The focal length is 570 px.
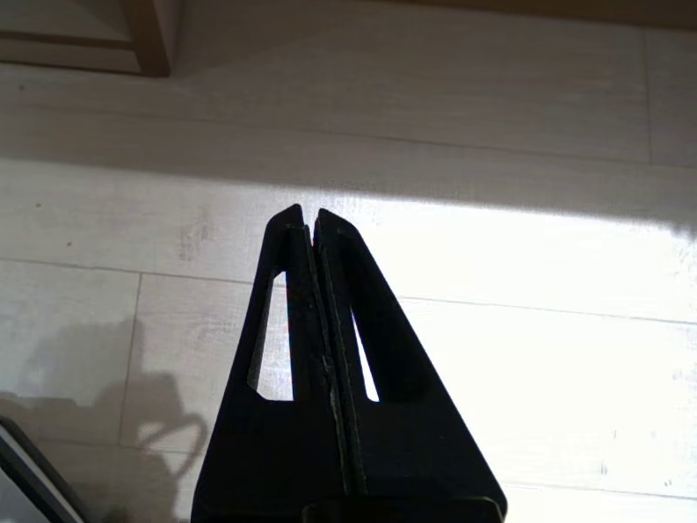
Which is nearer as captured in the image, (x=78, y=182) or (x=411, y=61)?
(x=78, y=182)

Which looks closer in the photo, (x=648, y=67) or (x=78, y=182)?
(x=78, y=182)

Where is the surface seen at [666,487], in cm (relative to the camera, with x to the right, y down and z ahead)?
(35.3, 25.4, 69.8)

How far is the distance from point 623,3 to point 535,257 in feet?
1.251

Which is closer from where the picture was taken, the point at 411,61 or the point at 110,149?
the point at 110,149

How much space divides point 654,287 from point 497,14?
0.398m

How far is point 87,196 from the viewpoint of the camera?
644 millimetres

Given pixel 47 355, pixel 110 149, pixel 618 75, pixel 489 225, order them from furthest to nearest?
pixel 618 75 > pixel 489 225 > pixel 110 149 > pixel 47 355

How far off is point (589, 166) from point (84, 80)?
0.643 meters

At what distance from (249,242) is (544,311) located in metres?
0.359

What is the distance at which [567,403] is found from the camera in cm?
69.4

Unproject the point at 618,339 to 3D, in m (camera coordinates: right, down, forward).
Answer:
(0.313, 0.092, 0.719)

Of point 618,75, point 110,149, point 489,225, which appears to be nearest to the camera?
point 110,149

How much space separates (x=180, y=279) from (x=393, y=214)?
267 mm

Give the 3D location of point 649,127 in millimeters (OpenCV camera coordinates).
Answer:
(380, -173, 778)

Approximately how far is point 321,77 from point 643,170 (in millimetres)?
422

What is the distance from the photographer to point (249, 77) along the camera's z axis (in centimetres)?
70.4

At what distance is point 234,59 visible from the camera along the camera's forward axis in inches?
27.73

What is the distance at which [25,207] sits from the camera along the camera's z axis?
0.629 meters

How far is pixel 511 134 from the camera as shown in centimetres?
74.7

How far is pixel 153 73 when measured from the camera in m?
0.672

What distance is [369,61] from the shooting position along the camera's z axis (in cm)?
73.4

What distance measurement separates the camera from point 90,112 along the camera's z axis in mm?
662
